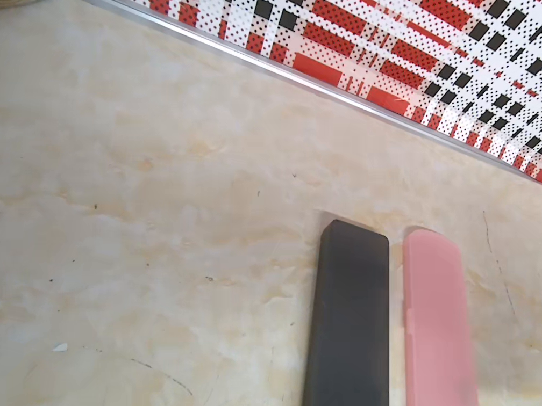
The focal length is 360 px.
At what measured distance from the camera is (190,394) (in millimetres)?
274

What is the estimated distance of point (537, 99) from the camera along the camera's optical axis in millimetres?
484

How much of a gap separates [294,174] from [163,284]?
166 mm

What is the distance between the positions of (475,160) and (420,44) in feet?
0.61

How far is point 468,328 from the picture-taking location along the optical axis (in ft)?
1.11

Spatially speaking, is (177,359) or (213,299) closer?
(177,359)

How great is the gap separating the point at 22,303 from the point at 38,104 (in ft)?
0.52

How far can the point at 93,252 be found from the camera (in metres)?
0.31

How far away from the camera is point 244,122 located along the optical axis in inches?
16.45

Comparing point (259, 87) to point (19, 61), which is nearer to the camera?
point (19, 61)

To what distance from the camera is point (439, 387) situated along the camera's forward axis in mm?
300

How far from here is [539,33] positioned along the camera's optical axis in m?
0.41

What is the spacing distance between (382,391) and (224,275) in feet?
0.53

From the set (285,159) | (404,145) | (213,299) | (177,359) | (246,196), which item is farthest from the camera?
(404,145)

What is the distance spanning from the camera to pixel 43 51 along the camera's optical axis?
39.1 cm

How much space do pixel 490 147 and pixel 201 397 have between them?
1.830 feet

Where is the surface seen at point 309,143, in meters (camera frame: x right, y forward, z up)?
(0.048, 0.428, 0.064)

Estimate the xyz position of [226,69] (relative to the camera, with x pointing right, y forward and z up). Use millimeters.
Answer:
(-43, 449, 140)

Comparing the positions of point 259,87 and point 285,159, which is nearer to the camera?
point 285,159

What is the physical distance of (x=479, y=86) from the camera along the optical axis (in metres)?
0.49

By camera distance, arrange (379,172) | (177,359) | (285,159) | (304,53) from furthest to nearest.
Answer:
(304,53)
(379,172)
(285,159)
(177,359)

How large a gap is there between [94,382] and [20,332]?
0.05 metres

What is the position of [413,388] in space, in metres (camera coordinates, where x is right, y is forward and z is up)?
(0.126, 0.297, -0.157)
